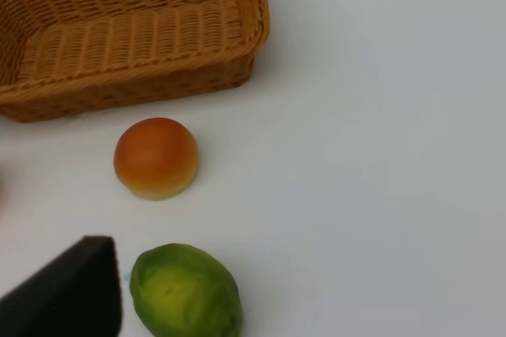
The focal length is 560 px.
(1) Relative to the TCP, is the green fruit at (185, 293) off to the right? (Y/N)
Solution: N
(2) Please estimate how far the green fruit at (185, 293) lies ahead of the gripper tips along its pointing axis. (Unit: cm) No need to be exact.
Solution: Something like 18 cm.
